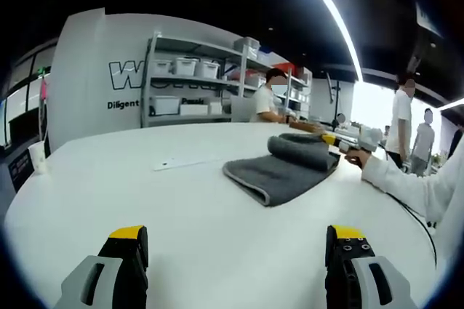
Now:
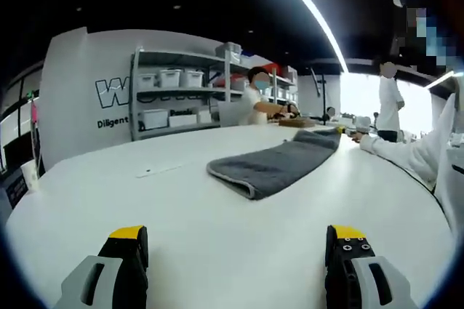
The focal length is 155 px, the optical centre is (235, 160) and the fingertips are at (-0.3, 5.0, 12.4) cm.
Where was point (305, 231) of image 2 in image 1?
[310, 241]
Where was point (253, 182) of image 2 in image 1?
[268, 190]
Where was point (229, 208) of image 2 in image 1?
[244, 213]
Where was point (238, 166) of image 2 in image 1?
[255, 171]
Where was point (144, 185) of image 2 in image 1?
[156, 179]
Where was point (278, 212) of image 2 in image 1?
[289, 221]
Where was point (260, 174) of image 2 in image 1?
[274, 181]
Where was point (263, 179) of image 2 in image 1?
[277, 187]
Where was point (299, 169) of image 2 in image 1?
[310, 179]
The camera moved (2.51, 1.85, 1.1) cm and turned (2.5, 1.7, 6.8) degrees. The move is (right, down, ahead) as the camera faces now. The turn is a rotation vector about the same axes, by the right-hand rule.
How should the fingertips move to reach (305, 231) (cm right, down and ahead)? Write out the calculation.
Same point in image 1: (310, 241)
Lens distortion: too large to triangulate
Depth by eye ≈ 13.7 cm
Right of the camera ≈ 7.2 cm
Down from the camera ≈ 7.4 cm
Offset = (right, down, depth) - fingertips = (7.2, 7.4, 13.7) - (-0.3, 5.0, 12.4) = (7.5, 2.4, 1.3) cm
If I closed now, would that point be between the fingertips? no
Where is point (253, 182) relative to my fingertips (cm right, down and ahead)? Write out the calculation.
Same point in image 1: (268, 190)
Lens distortion: too large to triangulate
Depth by eye ≈ 22.6 cm
Right of the camera = (x - centre x) * depth / focal length = (253 - 235) * 22.6 / 155 = 2.6 cm
Down from the camera = (y - centre y) * depth / focal length = (182 - 160) * 22.6 / 155 = 3.2 cm
Offset = (right, down, depth) - fingertips = (2.6, 3.2, 22.6) - (-0.3, 5.0, 12.4) = (2.9, -1.8, 10.2) cm
If I closed now, would that point be between the fingertips? no
